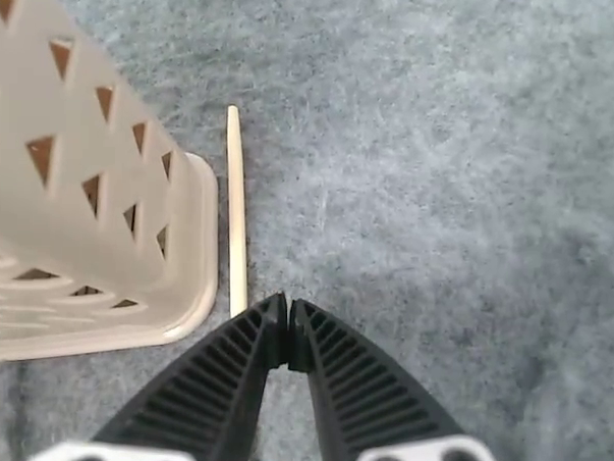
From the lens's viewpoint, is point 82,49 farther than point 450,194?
No

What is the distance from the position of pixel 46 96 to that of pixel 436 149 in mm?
117

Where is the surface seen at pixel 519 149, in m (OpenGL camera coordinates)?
(0.071, 0.027, -0.152)

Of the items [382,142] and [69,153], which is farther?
[382,142]

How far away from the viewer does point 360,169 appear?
16.4 centimetres

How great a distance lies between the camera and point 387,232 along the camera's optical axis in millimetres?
153

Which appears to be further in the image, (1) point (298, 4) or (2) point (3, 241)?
(1) point (298, 4)

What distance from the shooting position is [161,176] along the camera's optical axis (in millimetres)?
140

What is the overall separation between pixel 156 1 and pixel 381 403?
8.54 inches

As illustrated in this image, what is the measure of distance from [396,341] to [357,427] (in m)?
0.059

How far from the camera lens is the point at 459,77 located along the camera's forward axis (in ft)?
0.552

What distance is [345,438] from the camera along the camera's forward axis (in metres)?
0.082

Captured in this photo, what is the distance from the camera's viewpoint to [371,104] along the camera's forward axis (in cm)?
17.3

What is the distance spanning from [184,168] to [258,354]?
77 millimetres

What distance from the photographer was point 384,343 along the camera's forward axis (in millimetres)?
141

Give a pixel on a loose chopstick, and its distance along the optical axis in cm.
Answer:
[234, 200], 16.8 cm

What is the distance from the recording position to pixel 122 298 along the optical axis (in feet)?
0.403

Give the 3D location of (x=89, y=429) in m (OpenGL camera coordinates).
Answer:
(-0.071, -0.065, -0.153)
